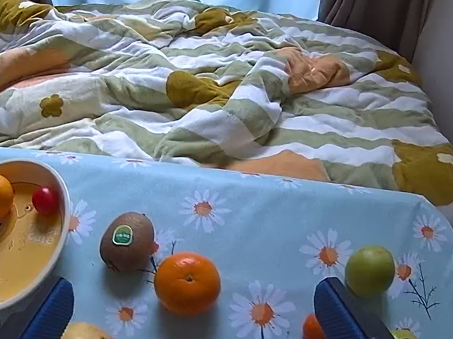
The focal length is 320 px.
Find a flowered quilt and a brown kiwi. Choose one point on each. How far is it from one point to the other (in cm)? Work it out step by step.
Flowered quilt: at (171, 78), depth ≈ 72.0 cm
Brown kiwi: at (126, 247), depth ≈ 28.8 cm
Offset across the image ≈ 33.1 cm
Depth offset = 72.0 - 28.8 = 43.2 cm
Distance = √(offset across the image² + depth offset²) = √(33.1² + 43.2²) = 54.4 cm
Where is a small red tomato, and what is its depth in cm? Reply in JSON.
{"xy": [46, 198], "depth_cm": 32.8}
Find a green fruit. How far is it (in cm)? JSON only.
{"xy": [371, 267], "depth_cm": 25.6}
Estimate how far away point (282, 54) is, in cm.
77.8
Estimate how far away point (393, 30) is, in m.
1.023
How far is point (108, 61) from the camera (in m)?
0.840
